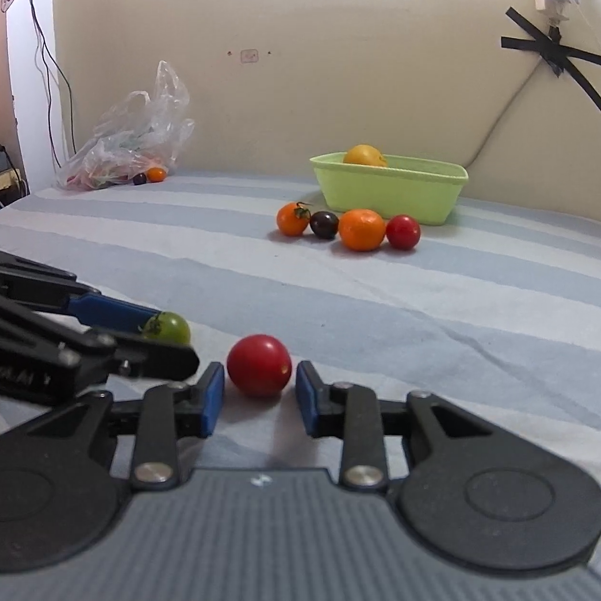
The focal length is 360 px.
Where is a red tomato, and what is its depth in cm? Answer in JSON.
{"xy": [259, 365], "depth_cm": 14.1}
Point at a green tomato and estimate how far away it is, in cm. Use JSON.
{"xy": [168, 328], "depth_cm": 17.6}
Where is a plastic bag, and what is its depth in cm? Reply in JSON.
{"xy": [128, 136], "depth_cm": 58.8}
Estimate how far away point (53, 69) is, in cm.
69.7
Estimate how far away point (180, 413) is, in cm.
9.4
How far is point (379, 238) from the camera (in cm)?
27.1
